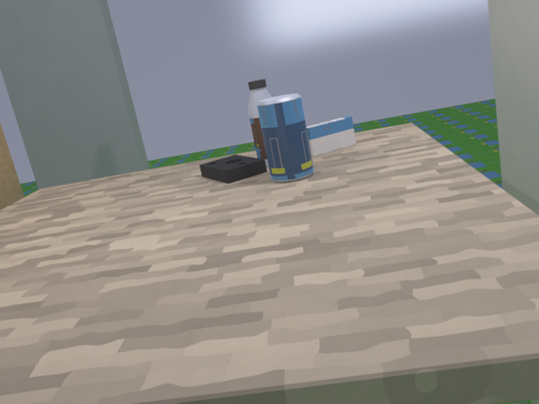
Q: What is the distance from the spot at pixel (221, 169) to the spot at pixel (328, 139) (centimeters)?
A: 20.6
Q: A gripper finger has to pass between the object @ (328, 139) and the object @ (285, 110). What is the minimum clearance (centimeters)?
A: 10.2
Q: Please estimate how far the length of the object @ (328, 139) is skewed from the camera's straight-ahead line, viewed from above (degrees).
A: 68
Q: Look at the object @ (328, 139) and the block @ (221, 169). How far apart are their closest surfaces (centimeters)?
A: 9.8
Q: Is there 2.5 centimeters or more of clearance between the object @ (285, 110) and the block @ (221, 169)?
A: yes
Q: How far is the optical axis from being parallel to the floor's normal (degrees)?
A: 75
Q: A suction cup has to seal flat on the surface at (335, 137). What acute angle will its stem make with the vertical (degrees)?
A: 90
